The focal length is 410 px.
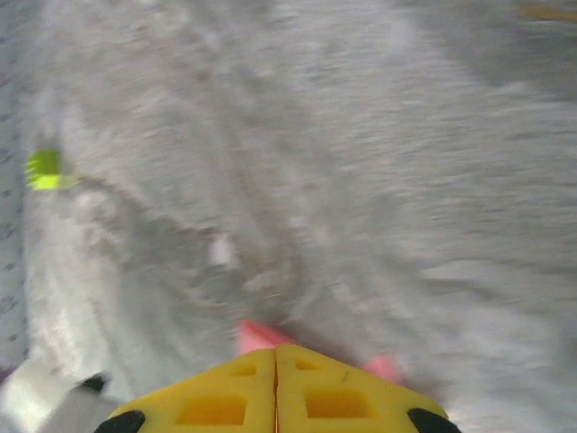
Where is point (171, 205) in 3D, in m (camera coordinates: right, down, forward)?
(-0.070, -0.007, 0.243)

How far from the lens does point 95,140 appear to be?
0.34m

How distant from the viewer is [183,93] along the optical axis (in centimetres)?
22.7

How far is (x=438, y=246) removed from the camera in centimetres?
12.3

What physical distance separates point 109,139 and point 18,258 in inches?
17.56

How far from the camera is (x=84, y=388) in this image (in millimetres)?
172

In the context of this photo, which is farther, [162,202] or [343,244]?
[162,202]

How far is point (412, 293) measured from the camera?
0.13 m

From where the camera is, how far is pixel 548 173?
0.10 metres

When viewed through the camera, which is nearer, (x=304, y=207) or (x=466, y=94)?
(x=466, y=94)

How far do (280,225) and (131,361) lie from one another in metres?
0.21

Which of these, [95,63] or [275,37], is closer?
[275,37]

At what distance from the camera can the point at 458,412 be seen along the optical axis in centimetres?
12.2

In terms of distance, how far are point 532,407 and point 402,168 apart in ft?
0.24

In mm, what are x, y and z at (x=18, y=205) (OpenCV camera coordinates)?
(-427, -17, 623)

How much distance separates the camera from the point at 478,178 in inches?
4.48

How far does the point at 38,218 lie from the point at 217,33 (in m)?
0.43

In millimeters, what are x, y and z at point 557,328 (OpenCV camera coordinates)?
(66, 28, 102)

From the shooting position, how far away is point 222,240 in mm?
207

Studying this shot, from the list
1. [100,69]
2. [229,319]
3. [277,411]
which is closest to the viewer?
[277,411]

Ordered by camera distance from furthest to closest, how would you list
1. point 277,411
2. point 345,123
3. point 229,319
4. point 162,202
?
1. point 162,202
2. point 229,319
3. point 345,123
4. point 277,411

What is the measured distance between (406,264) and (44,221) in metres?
0.49

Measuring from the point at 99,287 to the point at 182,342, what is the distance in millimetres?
145
